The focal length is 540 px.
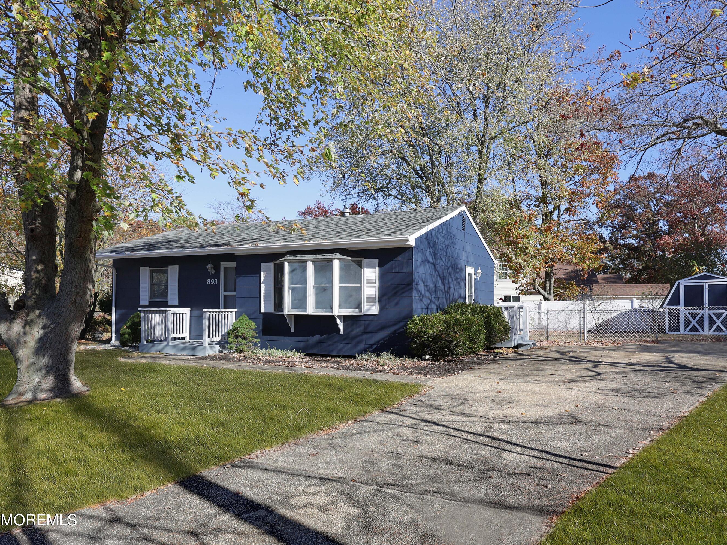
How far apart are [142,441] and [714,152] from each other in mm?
10462

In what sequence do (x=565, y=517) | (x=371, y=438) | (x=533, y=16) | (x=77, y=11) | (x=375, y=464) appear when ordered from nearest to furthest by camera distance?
(x=565, y=517)
(x=375, y=464)
(x=371, y=438)
(x=77, y=11)
(x=533, y=16)

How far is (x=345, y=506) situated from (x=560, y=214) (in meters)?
24.8

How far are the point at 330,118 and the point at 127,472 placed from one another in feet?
30.7

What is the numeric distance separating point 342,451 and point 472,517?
1927 mm

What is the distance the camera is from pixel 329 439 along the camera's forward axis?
5.98m

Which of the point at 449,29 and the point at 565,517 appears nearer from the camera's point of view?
the point at 565,517

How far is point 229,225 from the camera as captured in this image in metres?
18.4

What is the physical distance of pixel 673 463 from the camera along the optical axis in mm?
4898

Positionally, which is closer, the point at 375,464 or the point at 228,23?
the point at 375,464

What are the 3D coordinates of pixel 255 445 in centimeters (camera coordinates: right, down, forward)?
(-114, 182, 562)

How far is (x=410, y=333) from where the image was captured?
1228 centimetres

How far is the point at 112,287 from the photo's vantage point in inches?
686

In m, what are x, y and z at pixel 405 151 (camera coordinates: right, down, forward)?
(1.65, -4.81, 21.31)

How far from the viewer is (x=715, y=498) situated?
4080mm

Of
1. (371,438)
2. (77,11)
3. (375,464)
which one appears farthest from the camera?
(77,11)

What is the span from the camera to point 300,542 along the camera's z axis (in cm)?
349

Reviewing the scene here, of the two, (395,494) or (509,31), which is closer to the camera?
(395,494)

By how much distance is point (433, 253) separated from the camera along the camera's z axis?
13979 mm

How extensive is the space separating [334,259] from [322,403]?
5897 millimetres

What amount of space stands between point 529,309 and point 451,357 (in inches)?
403

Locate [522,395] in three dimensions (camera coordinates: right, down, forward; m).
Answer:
(2.50, 1.93, 8.48)

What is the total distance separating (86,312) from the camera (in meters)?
8.09
